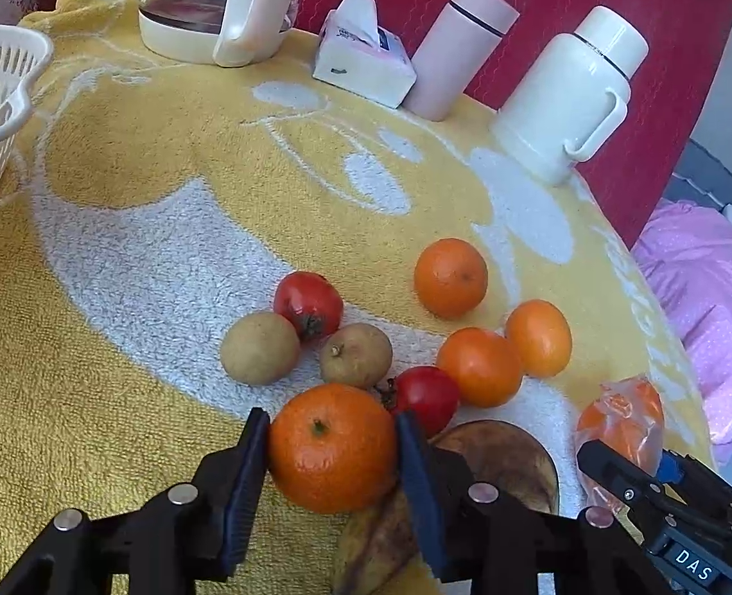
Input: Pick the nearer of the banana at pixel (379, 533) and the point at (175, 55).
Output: banana at pixel (379, 533)
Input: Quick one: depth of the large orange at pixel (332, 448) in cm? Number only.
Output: 9.8
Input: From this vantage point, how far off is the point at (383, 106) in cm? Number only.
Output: 35.5
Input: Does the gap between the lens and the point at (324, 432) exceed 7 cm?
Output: Yes.
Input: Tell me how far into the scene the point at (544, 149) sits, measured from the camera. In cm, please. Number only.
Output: 42.2
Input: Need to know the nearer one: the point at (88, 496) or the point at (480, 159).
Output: point at (88, 496)
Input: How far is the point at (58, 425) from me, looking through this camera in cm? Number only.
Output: 9.4
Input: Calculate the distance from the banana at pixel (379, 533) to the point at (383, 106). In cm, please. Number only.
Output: 35.9
